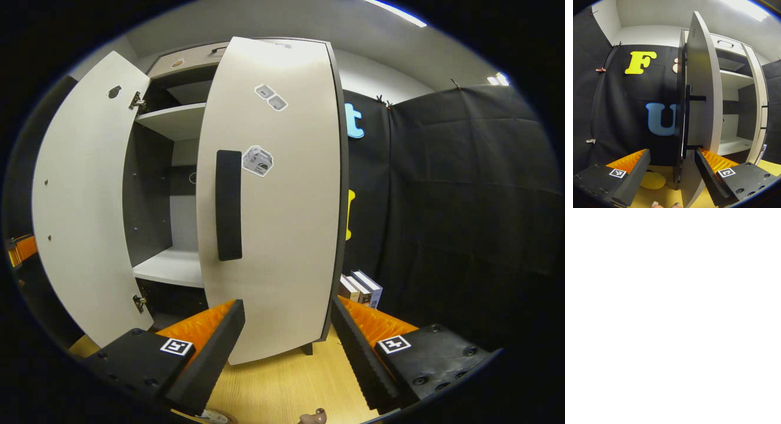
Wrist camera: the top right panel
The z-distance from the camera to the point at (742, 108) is 65.7 cm.
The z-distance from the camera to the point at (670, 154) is 80.1 cm.
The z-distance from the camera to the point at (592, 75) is 54.7 cm.
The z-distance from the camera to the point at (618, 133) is 71.2 cm.
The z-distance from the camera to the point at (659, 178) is 46.0 cm.
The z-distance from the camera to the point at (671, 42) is 98.9 cm.
